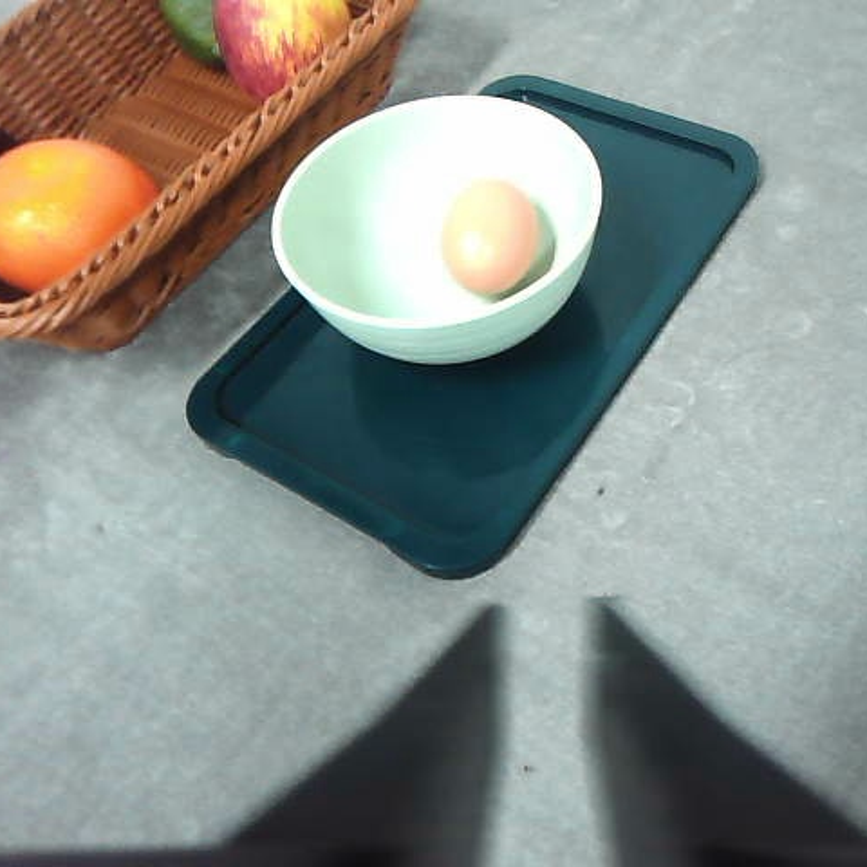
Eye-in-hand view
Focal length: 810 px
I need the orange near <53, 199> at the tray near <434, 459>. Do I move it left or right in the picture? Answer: right
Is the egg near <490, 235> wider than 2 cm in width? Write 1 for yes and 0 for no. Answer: 1
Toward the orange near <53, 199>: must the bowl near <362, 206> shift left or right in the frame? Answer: left
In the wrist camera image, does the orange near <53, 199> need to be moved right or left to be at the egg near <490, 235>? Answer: right
